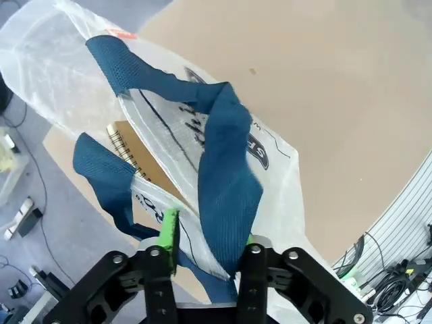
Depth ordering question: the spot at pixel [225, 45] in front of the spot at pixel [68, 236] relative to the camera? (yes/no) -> yes
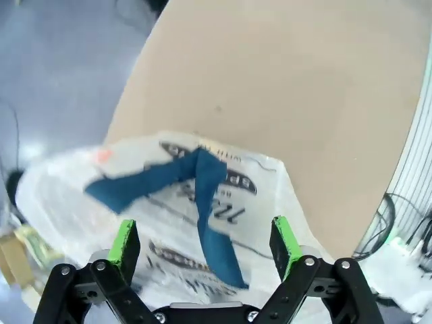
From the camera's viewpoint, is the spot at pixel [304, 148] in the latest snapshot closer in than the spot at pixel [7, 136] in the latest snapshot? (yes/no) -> yes
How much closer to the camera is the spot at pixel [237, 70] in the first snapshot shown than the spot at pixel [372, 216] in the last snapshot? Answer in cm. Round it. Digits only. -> 7
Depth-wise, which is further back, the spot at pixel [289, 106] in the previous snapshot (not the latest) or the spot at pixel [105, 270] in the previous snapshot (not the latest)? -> spot at pixel [289, 106] in the previous snapshot (not the latest)
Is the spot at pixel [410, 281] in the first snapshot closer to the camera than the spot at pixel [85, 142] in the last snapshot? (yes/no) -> yes
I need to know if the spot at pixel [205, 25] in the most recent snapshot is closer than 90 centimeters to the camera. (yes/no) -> yes
